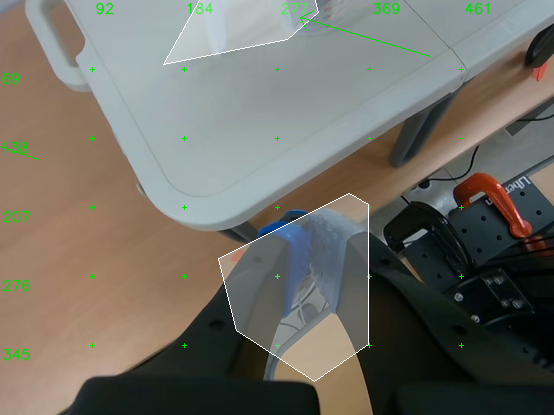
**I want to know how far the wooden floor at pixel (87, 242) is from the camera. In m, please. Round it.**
It's 0.53 meters away.

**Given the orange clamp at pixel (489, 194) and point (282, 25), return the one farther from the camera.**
The orange clamp at pixel (489, 194) is deeper.

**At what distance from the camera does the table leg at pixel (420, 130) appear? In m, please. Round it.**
It's roughly 0.38 meters from the lens.

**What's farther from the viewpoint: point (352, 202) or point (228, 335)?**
Point (352, 202), it's more distant.

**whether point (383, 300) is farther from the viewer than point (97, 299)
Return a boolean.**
False

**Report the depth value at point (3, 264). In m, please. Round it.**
Close to 0.54 meters.

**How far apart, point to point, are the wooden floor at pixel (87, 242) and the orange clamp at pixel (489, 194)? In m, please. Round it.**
Approximately 0.58 meters.

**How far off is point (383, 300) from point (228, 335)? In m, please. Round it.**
Approximately 0.04 meters.

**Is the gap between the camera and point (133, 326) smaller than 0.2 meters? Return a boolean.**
False

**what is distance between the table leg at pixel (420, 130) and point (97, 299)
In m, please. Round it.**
I'd say 0.51 meters.

